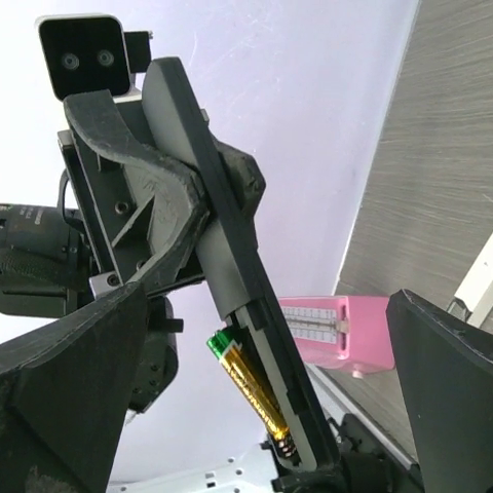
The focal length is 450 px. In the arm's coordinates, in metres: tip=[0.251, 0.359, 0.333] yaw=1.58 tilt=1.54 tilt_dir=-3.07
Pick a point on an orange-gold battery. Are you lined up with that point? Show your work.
Orange-gold battery: pixel (223, 344)
Where the gripper would land if lowered straight down: (266, 298)
Error right in the image ≈ -0.019 m
Error up in the image ≈ -0.011 m
Image right, in the arm's axes = (cos(yaw), sin(yaw)) = (cos(1.58), sin(1.58)) = (-0.009, 1.000)
Image up, in the arm's axes = (-sin(yaw), cos(yaw)) = (-1.000, -0.009)
Move = error right × image right + error up × image up = -0.019 × (-0.009, 1.000) + (-0.011) × (-1.000, -0.009) = (0.011, -0.019) m
Goal = tip + move = (0.251, 0.359) + (0.011, -0.019) = (0.262, 0.340) m
Distance to move = √(0.011² + (-0.019)²) = 0.022 m
Lined up (within 0.02 m)? 0.022 ≥ 0.02, so no
